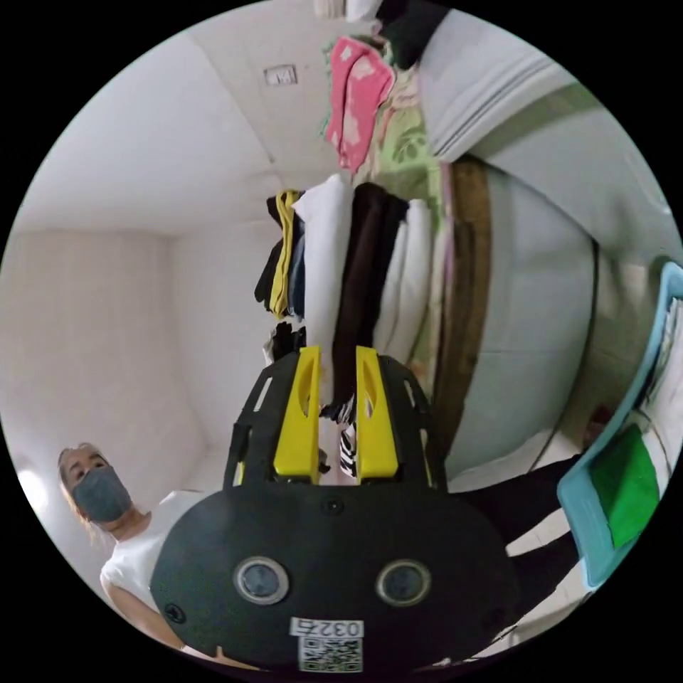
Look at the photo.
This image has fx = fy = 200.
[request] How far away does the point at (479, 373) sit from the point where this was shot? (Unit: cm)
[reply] roughly 23.3 cm
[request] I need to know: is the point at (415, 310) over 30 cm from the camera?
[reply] no
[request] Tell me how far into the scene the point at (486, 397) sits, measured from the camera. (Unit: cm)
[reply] roughly 25.9 cm
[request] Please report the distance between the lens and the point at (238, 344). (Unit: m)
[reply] roughly 1.686 m
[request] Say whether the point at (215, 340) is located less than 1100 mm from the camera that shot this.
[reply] no
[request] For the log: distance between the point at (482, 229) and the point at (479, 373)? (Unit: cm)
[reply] roughly 18.3 cm
